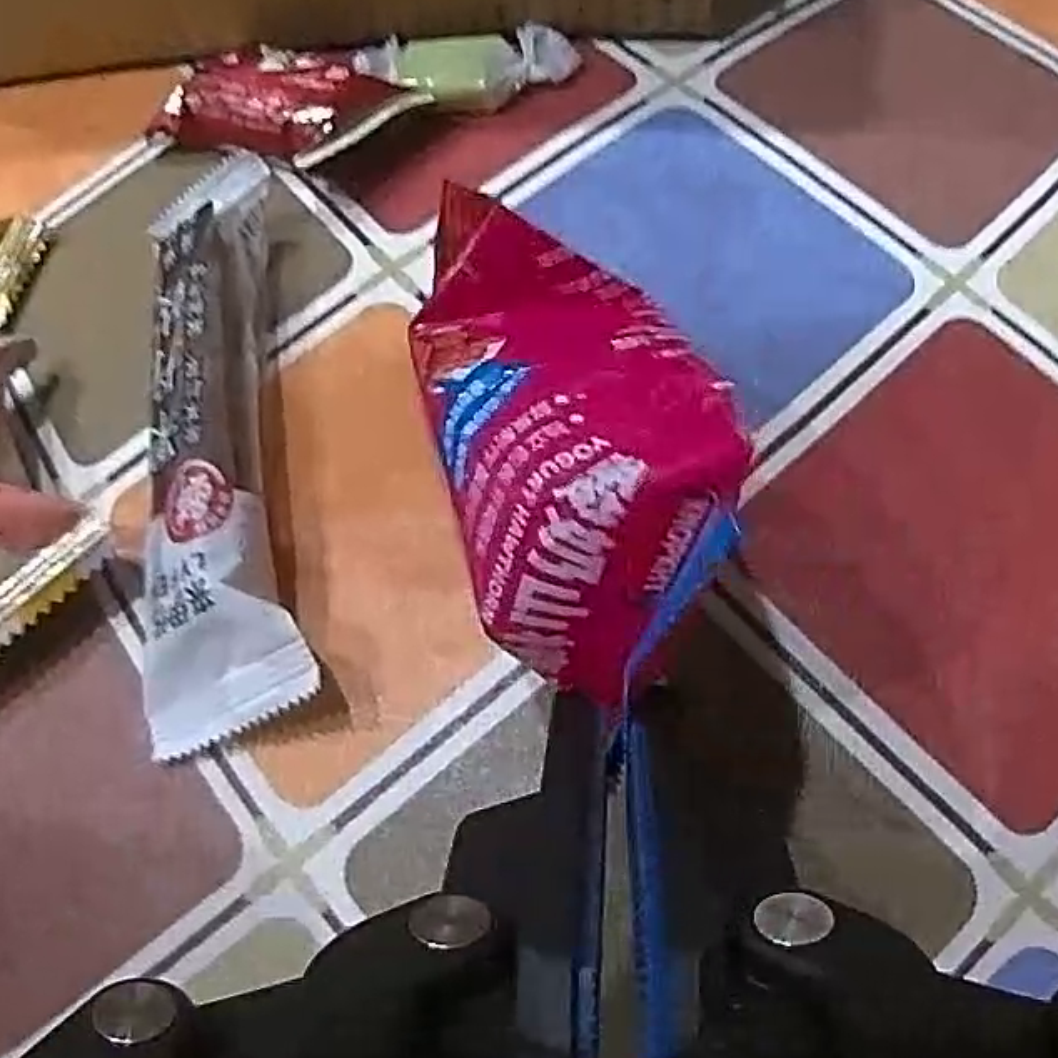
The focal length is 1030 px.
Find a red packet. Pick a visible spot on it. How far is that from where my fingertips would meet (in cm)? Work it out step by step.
Where the fingertips would meet: pixel (621, 723), depth ≈ 12.9 cm
Red packet: pixel (593, 446), depth ≈ 10.2 cm
Forward = object depth − fingertip depth = 10.2 − 12.9 = -2.7 cm
Right of the fingertips ≈ -0.3 cm
Down from the fingertips ≈ -3.6 cm
Total distance = √(forward² + right² + down²) = √((-2.7)² + (-0.3)² + (-3.6)²) = 4.5 cm
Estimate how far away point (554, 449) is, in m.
0.103
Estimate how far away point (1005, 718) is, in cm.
14.0
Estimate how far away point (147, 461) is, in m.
0.170
